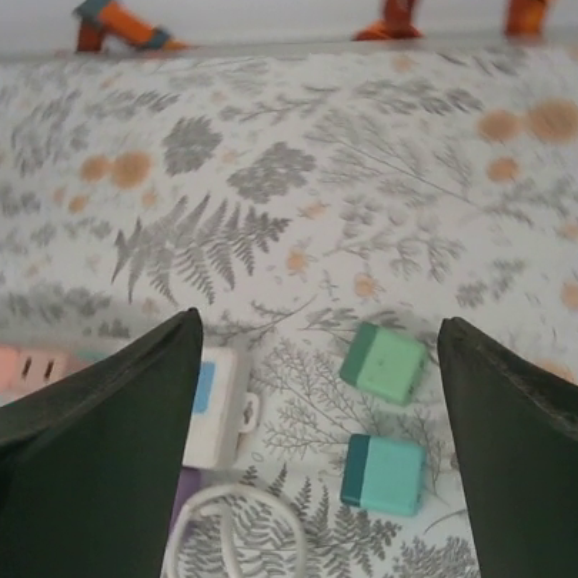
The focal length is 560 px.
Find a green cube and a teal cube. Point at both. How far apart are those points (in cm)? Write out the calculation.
Green cube: pixel (384, 361), depth: about 35.2 cm
Teal cube: pixel (384, 473), depth: about 32.5 cm
Offset across the image: about 6.0 cm
Depth offset = 35.2 - 32.5 = 2.7 cm
Distance = sqrt(offset across the image^2 + depth offset^2) = sqrt(6.0^2 + 2.7^2) = 6.6 cm
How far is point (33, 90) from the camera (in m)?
0.59
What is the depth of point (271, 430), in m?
0.38
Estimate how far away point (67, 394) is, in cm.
8.9
